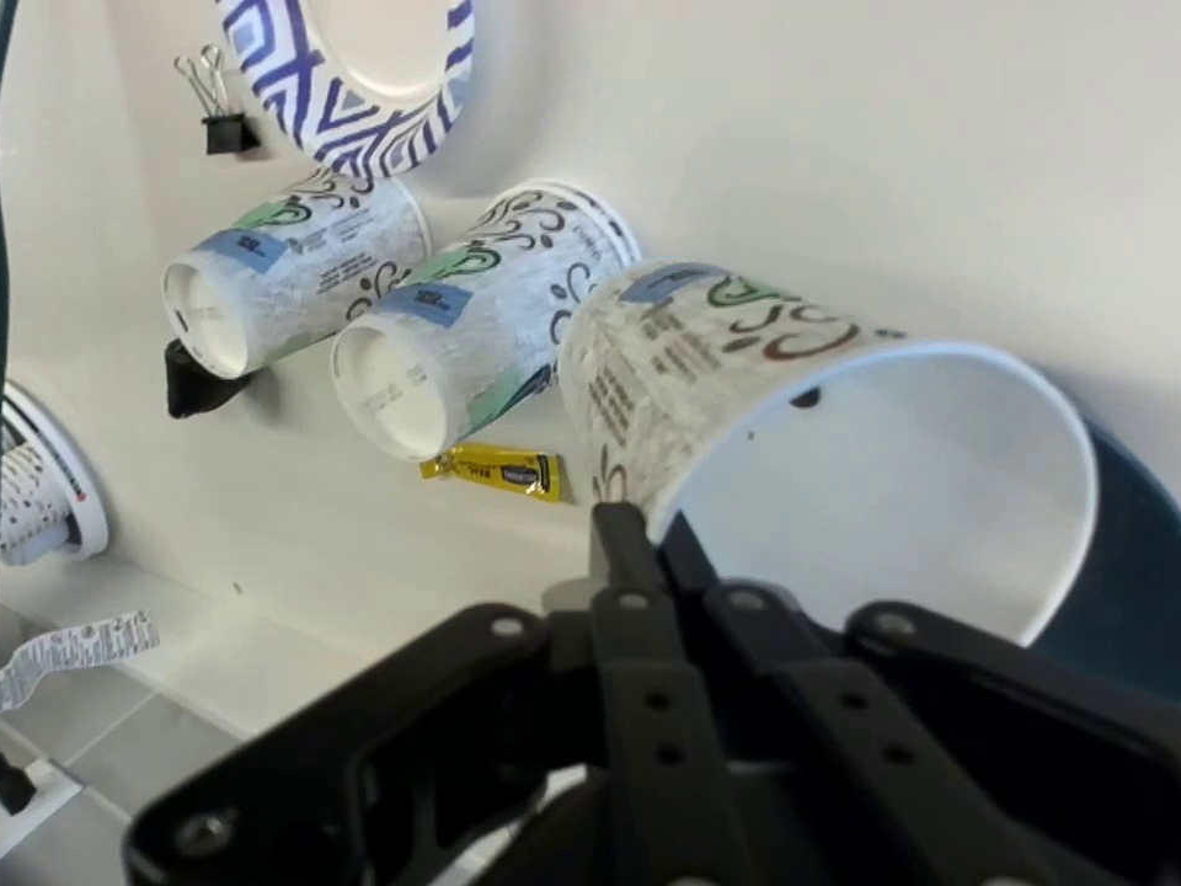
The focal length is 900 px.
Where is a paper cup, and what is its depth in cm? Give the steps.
Position in the image: (286, 275)
Opposite edges: (180, 339), (413, 199)
Span in pixels = √((413 − 180)² + (339 − 199)²) = 272 px
Physical span ≈ 13.9 cm
Depth = focal length × physical span / span in pixels = 900 × 13.9 / 272 = 46.0 cm
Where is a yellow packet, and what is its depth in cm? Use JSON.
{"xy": [520, 471], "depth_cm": 53.5}
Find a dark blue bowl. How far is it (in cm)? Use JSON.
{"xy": [1133, 625], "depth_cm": 31.7}
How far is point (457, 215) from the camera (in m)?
0.457
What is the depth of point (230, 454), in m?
0.777
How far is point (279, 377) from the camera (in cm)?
65.5
